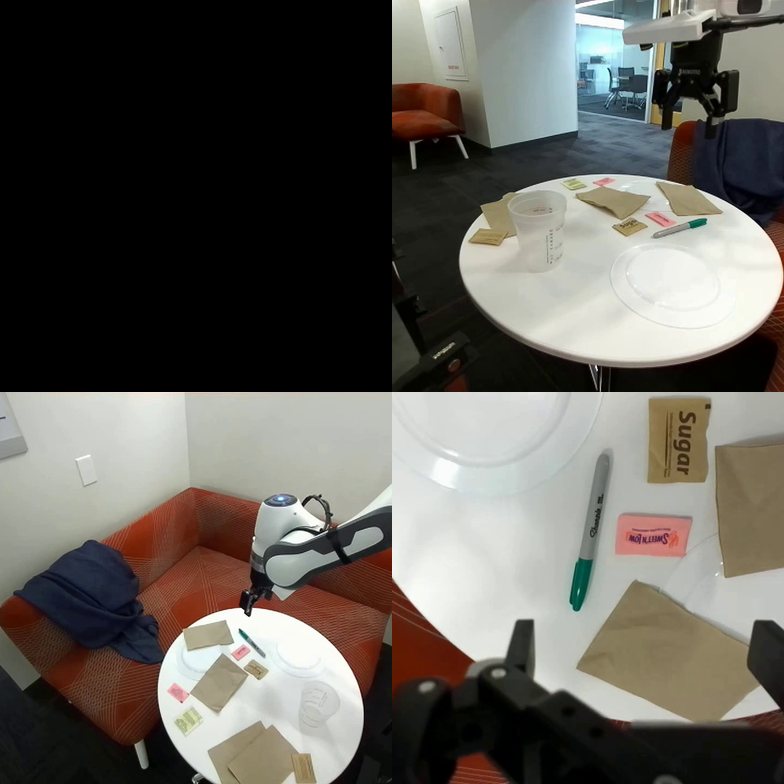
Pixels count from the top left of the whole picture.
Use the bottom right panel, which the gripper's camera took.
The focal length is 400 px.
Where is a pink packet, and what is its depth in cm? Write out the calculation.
Location: (654, 535)
Edges: (615, 533), (688, 536)
Apparent span = sqrt((688 - 615)^2 + (536 - 533)^2) = 73 px
True span ≈ 6.3 cm
Depth = focal length * true span / apparent span = 400 * 6.3 / 73 = 34.5 cm
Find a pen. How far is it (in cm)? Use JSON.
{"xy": [591, 531], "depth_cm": 33.6}
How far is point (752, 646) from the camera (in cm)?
15.8
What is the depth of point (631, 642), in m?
0.38
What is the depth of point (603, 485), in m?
0.32
